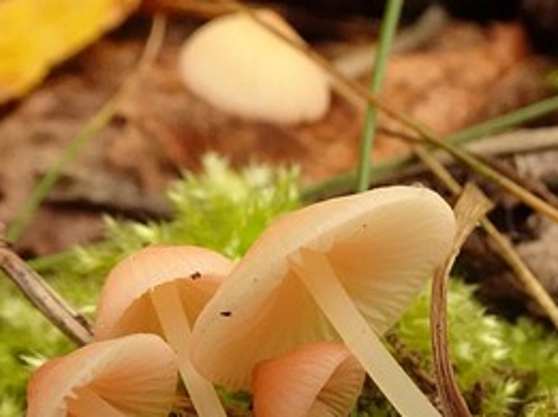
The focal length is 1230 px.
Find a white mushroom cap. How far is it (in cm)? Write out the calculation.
Pixel: (353, 253)
Endpoints: (193, 351), (445, 204)
Size in the image = √((445 − 193)² + (351 − 204)²) = 292 px
True size ≈ 1.5 cm
Distance = focal length × true size ÷ size in the image = 1230 × 1.5 ÷ 292 = 6.3 cm
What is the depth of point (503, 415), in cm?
7.2
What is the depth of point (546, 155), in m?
0.091
